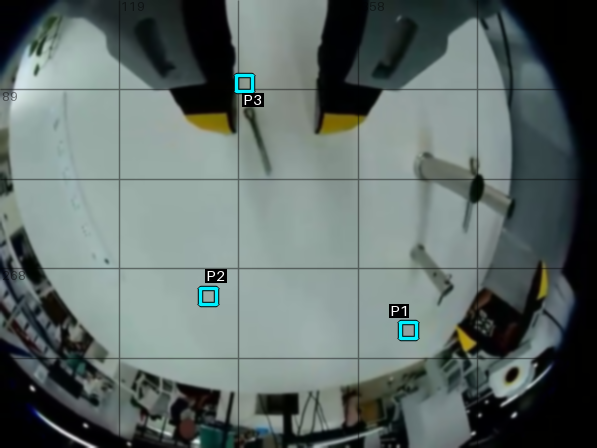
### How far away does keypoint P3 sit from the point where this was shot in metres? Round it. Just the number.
0.11

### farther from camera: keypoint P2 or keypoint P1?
keypoint P1

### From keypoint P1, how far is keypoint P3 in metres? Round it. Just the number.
0.39

